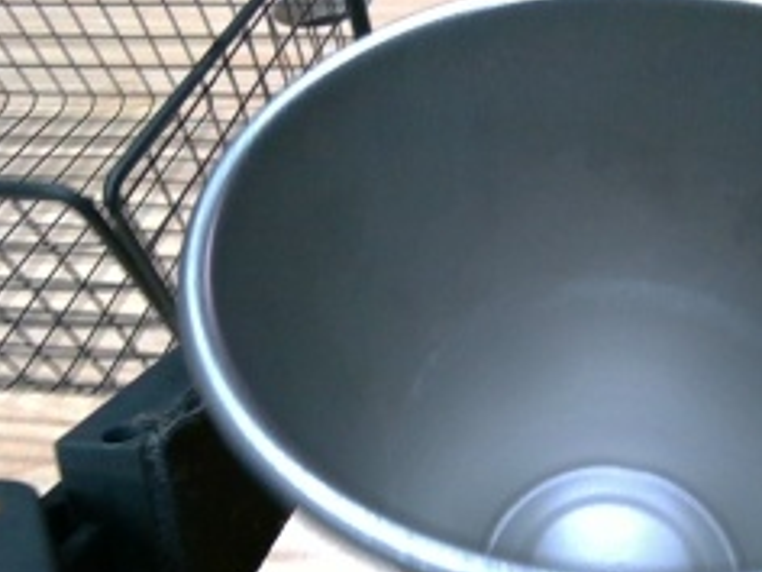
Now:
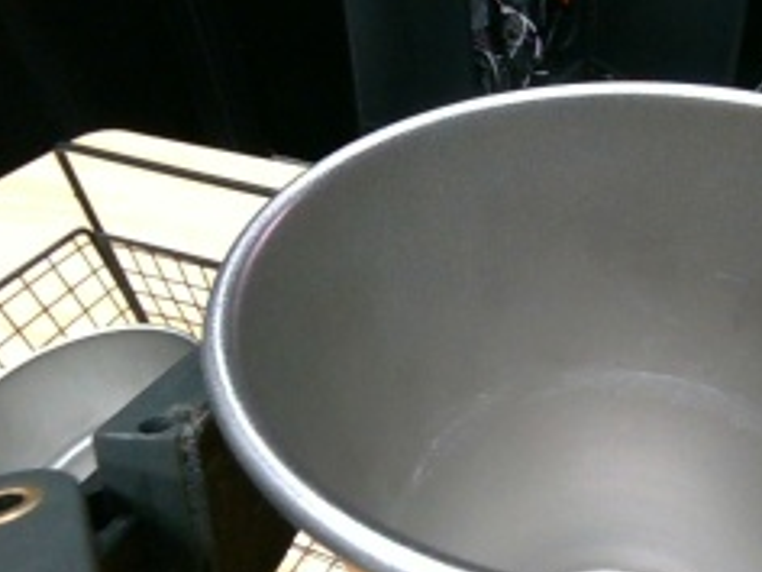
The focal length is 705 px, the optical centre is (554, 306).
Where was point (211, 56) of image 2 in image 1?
out of view
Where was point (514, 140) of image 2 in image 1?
moved
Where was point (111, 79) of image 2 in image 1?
out of view
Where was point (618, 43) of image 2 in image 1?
out of view
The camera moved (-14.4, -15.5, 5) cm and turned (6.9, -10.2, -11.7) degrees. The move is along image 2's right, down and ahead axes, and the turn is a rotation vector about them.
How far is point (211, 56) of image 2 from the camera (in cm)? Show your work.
Same point in image 1: out of view, so can't triangulate
Depth: about 130.8 cm
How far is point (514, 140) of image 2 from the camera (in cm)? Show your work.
Same point in image 1: it moved, so can't triangulate
Depth: about 10.0 cm
